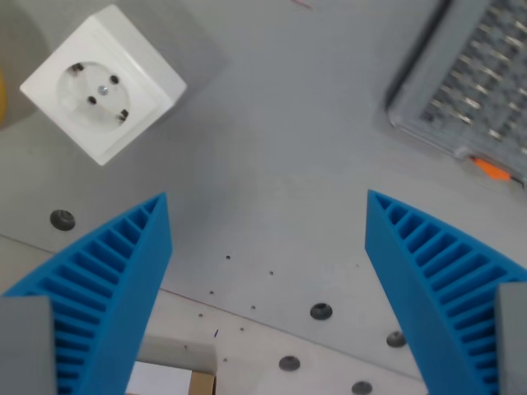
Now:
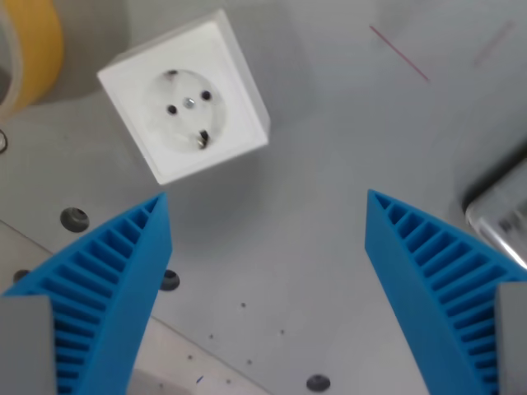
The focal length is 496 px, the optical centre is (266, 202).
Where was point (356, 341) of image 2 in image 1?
[340, 264]
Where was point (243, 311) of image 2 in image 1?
[230, 262]
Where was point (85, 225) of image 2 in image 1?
[73, 223]
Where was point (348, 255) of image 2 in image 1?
[302, 187]
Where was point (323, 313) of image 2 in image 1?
[300, 245]
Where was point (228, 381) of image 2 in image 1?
[241, 329]
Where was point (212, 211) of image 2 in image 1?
[171, 181]
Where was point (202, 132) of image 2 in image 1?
[123, 112]
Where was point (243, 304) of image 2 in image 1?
[228, 257]
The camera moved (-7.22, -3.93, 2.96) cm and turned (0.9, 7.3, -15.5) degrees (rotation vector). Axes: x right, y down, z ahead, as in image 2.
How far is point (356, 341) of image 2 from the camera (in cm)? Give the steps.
In image 1: (340, 264)
Lens distortion: small
Corrected for the turn = (340, 264) rotated by (-0.9, -7.3, 15.5) degrees = (257, 280)
Parallax in x = 257 - 356 = -99 px
Pixels from centre = 257 - 266 = -9 px
Depth = (focal length · move right - pixels from centre · move ahead) / parallax = (496 · (-7.22) - (-9) · 2.96) / (-99) = (-3581.12 - (-26.64)) / (-99) = -3554.48 / (-99) = 35.9 cm
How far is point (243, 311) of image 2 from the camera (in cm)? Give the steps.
In image 1: (230, 262)
Lens distortion: small
Corrected for the turn = (230, 262) rotated by (-0.9, -7.3, 15.5) degrees = (150, 250)
Parallax in x = 150 - 243 = -93 px
Pixels from centre = 150 - 266 = -116 px
Depth = (focal length · move right - pixels from centre · move ahead) / parallax = (496 · (-7.22) - (-116) · 2.96) / (-93) = (-3581.12 - (-343.36)) / (-93) = -3237.76 / (-93) = 34.8 cm
